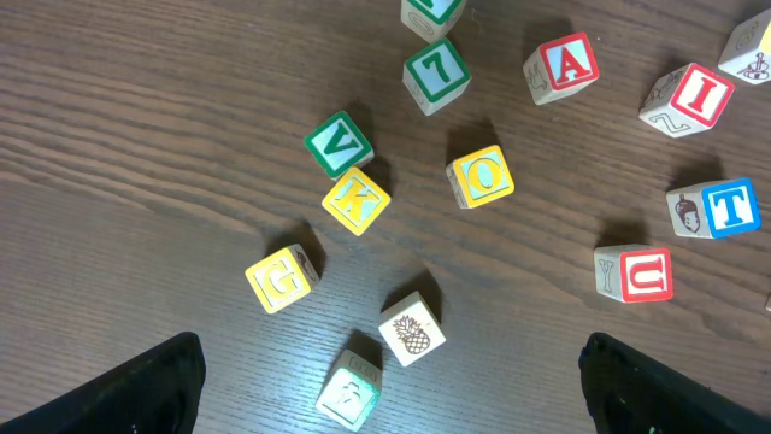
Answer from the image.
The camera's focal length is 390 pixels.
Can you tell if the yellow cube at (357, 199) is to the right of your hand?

nope

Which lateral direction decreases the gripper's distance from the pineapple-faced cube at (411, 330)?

right

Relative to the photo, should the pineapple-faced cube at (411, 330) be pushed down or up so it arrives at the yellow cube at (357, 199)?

up

